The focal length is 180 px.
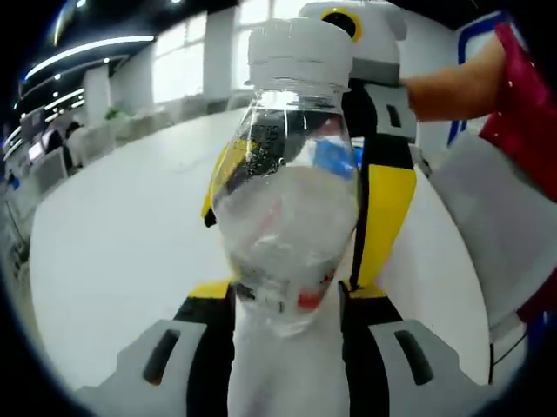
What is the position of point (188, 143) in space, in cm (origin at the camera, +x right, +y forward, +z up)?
(-32.2, 53.0, 19.9)

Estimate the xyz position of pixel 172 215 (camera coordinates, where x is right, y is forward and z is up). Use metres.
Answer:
(-0.164, 0.232, -0.016)

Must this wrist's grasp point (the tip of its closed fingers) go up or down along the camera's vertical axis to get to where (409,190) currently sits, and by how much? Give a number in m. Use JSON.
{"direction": "up", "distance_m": 0.056}

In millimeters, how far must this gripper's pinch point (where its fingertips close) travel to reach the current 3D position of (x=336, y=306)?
66

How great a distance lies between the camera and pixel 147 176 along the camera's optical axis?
0.331m

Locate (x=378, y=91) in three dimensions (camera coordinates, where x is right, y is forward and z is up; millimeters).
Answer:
(59, 91, 71)

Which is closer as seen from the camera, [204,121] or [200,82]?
[204,121]

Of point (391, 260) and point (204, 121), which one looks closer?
point (391, 260)

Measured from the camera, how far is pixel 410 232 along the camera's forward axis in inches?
8.92

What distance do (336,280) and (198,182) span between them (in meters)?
0.278

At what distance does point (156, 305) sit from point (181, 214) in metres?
0.143

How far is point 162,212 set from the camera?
234 millimetres

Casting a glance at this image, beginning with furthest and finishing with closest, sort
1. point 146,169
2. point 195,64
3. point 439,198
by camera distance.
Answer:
point 195,64
point 146,169
point 439,198

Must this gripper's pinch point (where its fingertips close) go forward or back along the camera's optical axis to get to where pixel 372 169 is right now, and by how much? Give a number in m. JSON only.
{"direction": "back", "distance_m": 0.050}

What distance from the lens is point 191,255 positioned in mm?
179

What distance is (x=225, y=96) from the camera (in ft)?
8.433

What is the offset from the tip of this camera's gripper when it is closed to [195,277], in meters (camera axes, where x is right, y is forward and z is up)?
(-0.087, 0.033, -0.023)

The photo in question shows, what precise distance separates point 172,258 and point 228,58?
321.2cm

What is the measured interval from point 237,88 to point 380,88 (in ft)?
10.004

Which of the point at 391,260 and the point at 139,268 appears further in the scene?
the point at 391,260

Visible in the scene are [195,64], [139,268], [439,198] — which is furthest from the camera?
[195,64]

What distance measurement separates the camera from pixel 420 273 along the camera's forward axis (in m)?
0.166

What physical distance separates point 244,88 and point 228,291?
3035mm

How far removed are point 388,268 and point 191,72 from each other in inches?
152.41

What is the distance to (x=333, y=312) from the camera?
0.138 meters

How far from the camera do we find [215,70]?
92.11 inches

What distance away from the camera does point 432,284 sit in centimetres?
15.0
